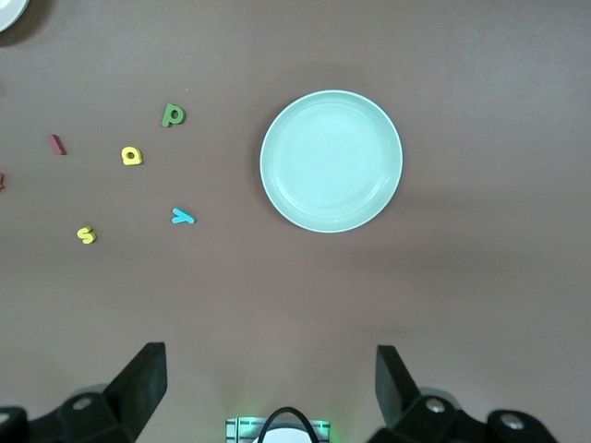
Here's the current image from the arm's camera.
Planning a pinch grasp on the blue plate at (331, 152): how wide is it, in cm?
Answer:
19.7 cm.
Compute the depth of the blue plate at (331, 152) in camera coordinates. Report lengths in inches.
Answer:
20.2 in.
